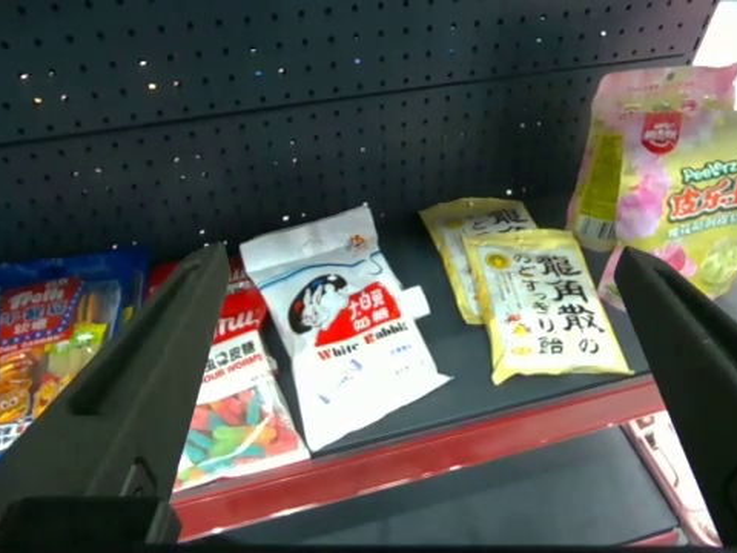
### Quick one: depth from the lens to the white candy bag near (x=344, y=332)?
about 47.3cm

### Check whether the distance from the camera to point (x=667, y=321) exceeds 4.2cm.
yes

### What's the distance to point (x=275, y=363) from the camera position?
about 48.5cm

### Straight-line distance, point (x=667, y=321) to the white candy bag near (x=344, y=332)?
about 38.3cm

